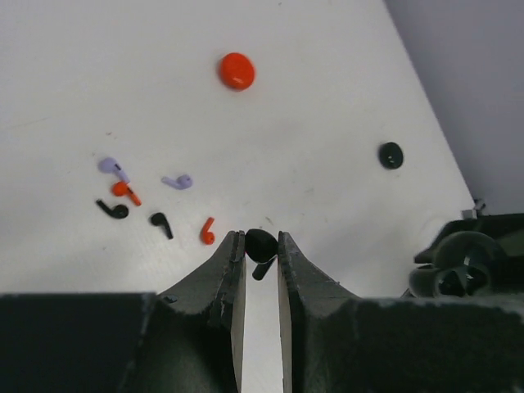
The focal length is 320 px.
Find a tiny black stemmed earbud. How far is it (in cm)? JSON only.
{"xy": [262, 246], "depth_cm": 14.3}
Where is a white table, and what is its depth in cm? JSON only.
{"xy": [327, 98], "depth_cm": 51.9}
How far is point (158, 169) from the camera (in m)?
0.36
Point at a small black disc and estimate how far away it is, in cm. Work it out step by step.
Position in the image: (391, 155)
Edge pixels: (387, 142), (394, 168)
Apparent size = √((394 - 387)² + (168 - 142)²) = 27 px
True size ≈ 4.7 cm
Distance from the camera = focal length × true size / apparent size = 320 × 4.7 / 27 = 55.7 cm
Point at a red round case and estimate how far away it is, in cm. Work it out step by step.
Position in the image: (237, 70)
Edge pixels: (222, 58), (250, 85)
Apparent size = √((250 - 222)² + (85 - 58)²) = 39 px
True size ≈ 4.8 cm
Distance from the camera = focal length × true size / apparent size = 320 × 4.8 / 39 = 39.4 cm
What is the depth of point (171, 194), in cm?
36.5
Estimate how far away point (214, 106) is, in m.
0.41
